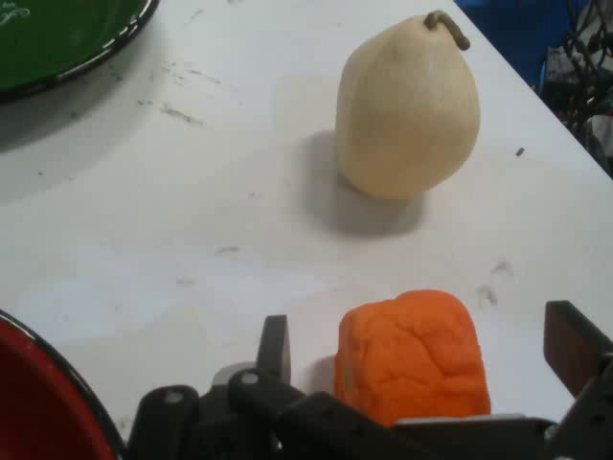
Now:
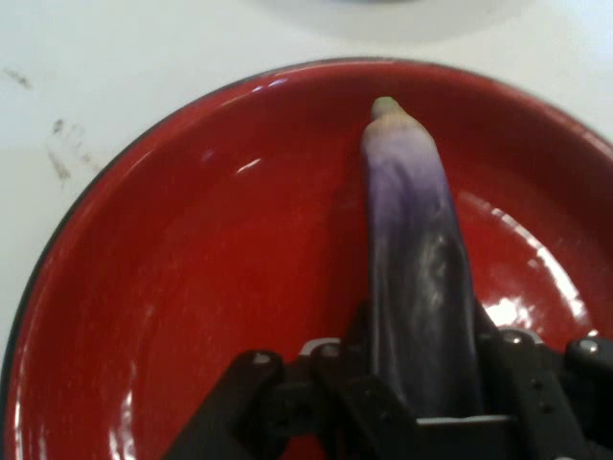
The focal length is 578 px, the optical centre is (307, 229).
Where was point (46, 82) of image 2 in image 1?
out of view
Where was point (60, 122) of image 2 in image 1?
out of view
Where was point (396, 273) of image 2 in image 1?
out of view
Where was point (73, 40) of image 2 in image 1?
out of view
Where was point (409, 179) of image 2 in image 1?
out of view
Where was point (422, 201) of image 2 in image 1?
out of view
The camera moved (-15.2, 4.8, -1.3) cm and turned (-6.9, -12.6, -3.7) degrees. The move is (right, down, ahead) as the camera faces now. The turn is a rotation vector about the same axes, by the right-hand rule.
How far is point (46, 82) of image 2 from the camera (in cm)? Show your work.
In image 1: out of view, so can't triangulate
Depth ≈ 25.7 cm
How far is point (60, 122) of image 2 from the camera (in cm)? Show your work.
In image 1: out of view, so can't triangulate
Depth ≈ 24.9 cm
